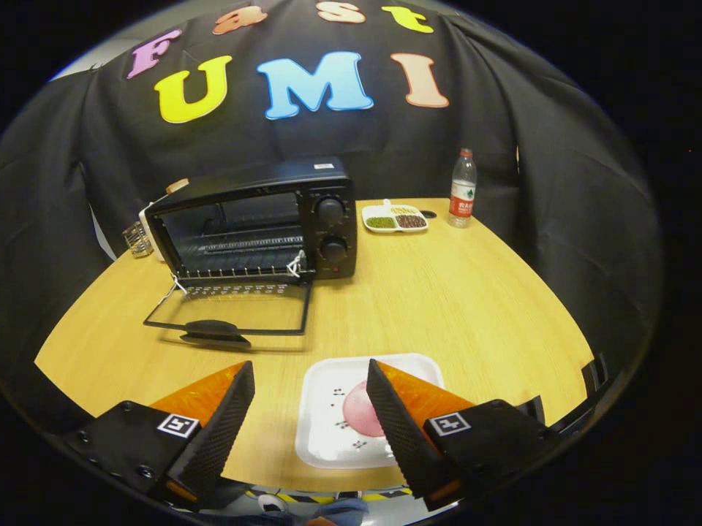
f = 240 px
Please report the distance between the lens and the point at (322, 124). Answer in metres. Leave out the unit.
0.646
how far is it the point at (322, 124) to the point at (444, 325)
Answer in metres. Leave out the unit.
0.727
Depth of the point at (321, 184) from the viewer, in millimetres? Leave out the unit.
288
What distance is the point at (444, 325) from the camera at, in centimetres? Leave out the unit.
30.2
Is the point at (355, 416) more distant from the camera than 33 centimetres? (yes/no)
No
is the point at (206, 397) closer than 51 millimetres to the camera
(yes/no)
No
